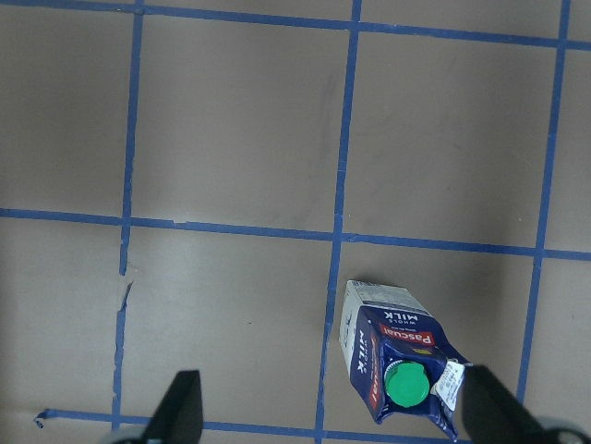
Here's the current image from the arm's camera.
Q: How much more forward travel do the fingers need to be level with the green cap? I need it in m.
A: 0.148 metres forward.
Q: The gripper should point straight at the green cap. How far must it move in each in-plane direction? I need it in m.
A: Move 0.068 metres right and 0.074 metres down.
